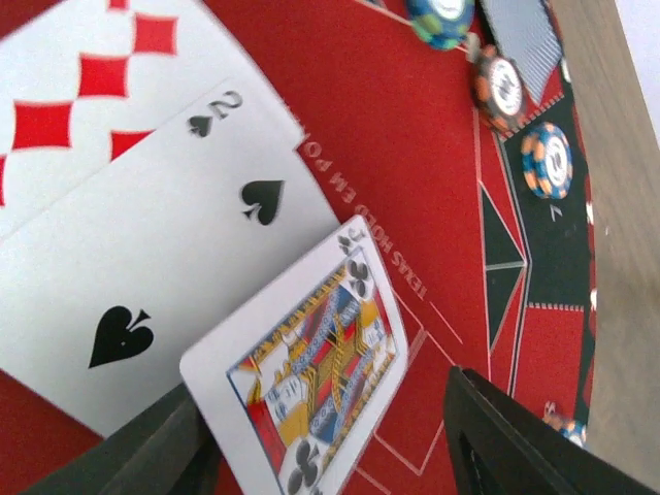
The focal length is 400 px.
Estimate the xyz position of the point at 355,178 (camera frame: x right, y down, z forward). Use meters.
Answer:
(0.010, -0.024, 0.141)

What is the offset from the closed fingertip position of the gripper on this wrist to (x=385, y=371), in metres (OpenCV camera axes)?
(0.017, 0.006, 0.035)

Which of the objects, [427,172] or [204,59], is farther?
[427,172]

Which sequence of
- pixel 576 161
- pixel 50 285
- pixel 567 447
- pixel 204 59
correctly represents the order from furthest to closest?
pixel 576 161 → pixel 204 59 → pixel 50 285 → pixel 567 447

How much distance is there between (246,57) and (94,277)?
73mm

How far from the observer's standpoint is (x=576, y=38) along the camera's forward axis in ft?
0.91

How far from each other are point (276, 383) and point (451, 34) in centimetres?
15.2

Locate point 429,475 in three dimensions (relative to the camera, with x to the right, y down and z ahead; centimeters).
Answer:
(4.1, 9.2, 16.1)

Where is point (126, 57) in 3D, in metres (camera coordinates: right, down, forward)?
(-0.048, -0.045, 0.095)

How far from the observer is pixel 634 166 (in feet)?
1.15

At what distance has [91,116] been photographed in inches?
3.53

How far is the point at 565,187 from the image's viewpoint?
0.744ft

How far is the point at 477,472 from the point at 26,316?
100 mm

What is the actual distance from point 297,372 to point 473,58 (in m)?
0.17

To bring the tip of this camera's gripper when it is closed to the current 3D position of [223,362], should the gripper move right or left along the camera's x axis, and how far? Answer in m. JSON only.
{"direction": "left", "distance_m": 0.022}

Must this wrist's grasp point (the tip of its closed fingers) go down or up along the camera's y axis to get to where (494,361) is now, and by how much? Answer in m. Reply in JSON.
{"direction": "down", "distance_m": 0.021}

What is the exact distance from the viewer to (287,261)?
119 mm

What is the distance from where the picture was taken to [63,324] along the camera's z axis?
8.5cm

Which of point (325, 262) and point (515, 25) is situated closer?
point (325, 262)

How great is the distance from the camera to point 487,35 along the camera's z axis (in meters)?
0.20

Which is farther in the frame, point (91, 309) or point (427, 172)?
point (427, 172)

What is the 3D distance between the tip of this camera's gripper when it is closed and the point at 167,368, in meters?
0.04

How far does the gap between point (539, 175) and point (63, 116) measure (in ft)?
0.69

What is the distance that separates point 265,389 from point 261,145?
6.7cm

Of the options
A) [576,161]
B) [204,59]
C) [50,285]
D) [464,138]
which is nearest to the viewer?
[50,285]

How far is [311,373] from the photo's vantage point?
97 millimetres

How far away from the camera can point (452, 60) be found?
17.9cm
